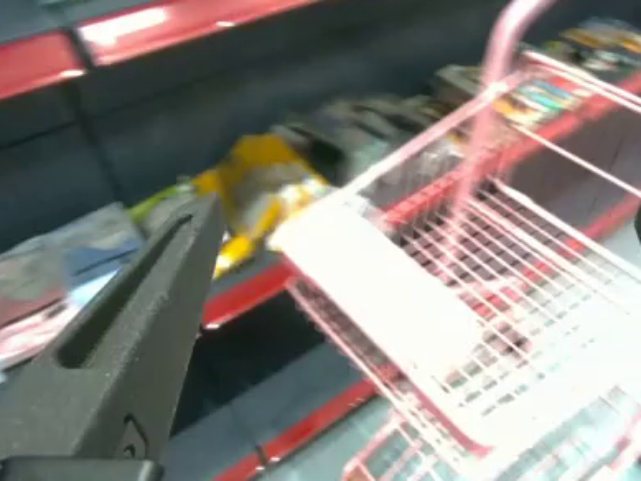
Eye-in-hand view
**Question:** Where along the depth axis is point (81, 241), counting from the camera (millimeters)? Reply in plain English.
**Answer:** Along the camera's viewing axis, point (81, 241) is 901 millimeters out.

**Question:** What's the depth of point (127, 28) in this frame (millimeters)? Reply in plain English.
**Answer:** From the lens, point (127, 28) is about 547 millimeters away.

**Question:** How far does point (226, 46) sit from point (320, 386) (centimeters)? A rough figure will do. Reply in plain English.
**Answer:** The straight-line distance between point (320, 386) and point (226, 46) is 68 centimeters.

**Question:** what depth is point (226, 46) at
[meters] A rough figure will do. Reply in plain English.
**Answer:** Relative to the camera, point (226, 46) sits at a depth of 0.91 meters.

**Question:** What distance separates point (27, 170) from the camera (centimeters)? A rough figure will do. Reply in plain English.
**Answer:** The distance between the lens and point (27, 170) is 86 centimeters.

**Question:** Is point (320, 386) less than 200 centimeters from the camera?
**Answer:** yes

